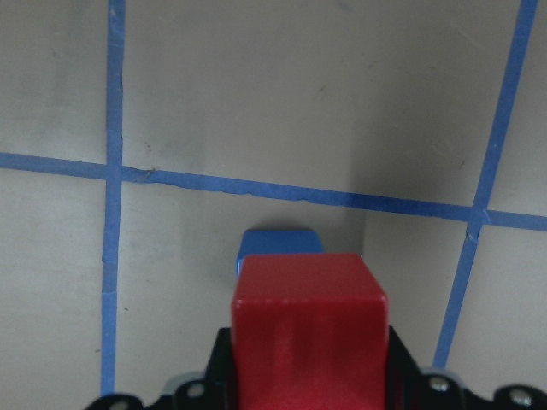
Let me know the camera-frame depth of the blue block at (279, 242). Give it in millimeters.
243 millimeters.
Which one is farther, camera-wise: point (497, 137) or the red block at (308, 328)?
Point (497, 137).
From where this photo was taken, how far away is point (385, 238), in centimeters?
26.6 centimeters.
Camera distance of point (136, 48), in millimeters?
236 millimeters.
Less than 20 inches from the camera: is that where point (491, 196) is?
Yes.
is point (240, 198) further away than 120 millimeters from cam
Yes.
